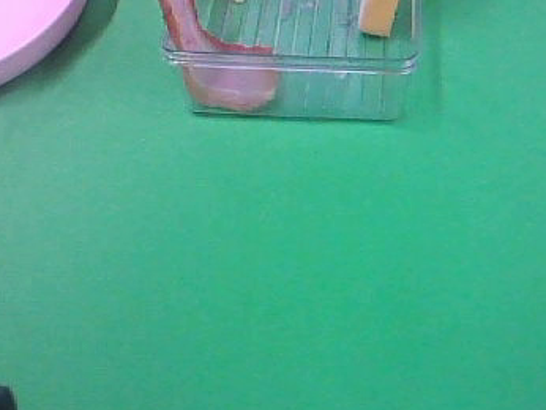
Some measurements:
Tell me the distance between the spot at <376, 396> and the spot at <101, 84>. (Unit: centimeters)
24.4 cm
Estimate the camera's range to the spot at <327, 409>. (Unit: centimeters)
34.2 cm
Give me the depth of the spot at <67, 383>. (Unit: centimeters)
35.8 cm
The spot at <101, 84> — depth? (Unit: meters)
0.466 m
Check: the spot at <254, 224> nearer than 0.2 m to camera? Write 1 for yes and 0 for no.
0
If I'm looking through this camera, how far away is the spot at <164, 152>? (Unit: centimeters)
43.3 cm
